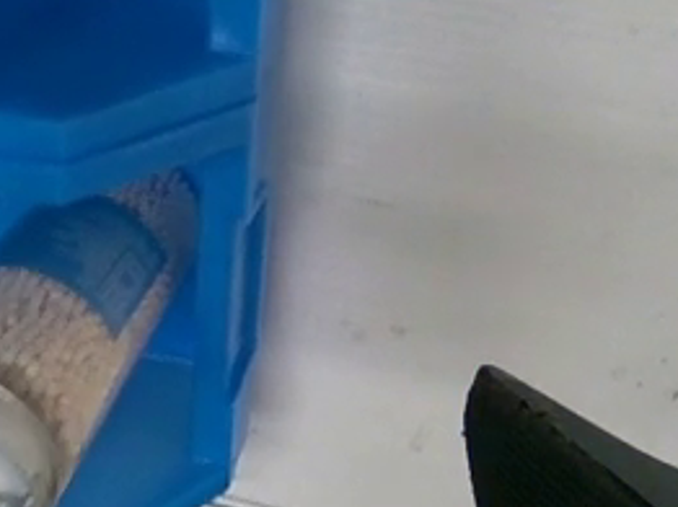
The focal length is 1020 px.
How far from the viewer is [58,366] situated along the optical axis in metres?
0.263

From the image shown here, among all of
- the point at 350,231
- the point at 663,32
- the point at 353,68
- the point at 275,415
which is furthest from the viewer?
the point at 275,415

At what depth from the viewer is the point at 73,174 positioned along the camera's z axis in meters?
0.246

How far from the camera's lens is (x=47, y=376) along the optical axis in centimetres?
25.8

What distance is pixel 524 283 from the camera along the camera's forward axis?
366 millimetres

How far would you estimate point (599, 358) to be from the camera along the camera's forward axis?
376 mm

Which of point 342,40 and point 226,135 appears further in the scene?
point 342,40

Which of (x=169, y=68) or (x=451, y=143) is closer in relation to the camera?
(x=169, y=68)

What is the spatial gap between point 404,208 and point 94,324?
4.92 inches

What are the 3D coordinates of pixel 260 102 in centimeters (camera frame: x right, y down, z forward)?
(-2.3, -4.4, 29.5)

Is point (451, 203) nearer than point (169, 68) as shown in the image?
No

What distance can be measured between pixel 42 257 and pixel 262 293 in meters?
0.114

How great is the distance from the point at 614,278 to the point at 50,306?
0.633ft

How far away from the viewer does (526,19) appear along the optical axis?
32.1cm

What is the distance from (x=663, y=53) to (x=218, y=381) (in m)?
0.173

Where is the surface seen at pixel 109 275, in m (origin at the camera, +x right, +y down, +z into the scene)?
(-0.069, 0.007, 0.297)

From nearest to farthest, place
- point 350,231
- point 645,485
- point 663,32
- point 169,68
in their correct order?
point 645,485 → point 169,68 → point 663,32 → point 350,231

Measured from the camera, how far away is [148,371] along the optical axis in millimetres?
395

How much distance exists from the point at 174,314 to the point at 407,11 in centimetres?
14.1

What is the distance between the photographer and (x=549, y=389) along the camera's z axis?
387 mm

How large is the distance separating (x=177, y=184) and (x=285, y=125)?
4.3cm

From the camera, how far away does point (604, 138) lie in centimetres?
33.6

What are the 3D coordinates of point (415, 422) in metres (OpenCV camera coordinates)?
(0.029, 0.067, 0.404)
